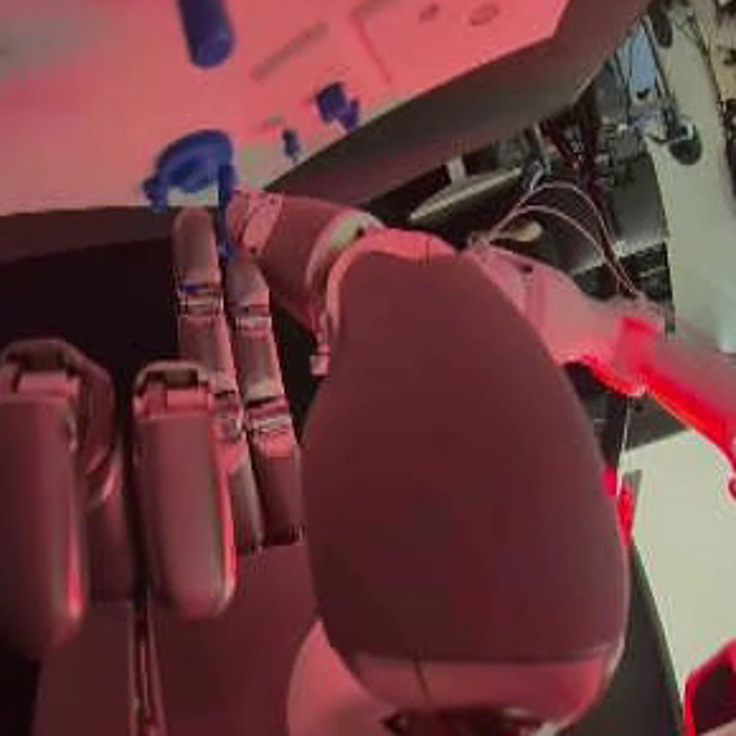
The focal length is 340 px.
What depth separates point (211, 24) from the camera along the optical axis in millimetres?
75

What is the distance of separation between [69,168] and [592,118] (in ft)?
2.600

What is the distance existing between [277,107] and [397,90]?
0.113 metres

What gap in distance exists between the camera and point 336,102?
214 mm

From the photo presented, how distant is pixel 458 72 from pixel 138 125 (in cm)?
27.5

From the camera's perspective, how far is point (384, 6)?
154mm

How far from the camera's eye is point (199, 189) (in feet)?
0.782

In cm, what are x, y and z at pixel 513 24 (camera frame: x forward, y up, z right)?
(21.1, 21.8, 12.7)

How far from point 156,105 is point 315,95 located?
0.117m

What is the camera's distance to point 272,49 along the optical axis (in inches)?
6.10

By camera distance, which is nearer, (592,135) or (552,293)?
(552,293)

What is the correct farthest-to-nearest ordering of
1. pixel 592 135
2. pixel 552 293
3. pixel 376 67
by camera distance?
pixel 592 135 → pixel 552 293 → pixel 376 67

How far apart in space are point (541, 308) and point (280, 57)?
1.193 ft

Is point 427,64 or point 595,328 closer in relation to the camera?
point 427,64

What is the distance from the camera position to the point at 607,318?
1.445 feet

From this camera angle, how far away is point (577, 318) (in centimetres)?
41.9

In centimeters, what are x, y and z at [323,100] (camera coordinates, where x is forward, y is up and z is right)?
(21.3, 15.3, -2.8)

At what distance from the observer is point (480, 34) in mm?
211

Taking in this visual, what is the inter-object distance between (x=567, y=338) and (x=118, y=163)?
0.505m

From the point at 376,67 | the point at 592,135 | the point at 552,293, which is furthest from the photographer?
the point at 592,135

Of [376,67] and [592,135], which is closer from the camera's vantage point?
[376,67]

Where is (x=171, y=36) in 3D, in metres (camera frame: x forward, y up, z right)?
(0.111, 0.123, -0.088)

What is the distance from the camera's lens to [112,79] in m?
0.112
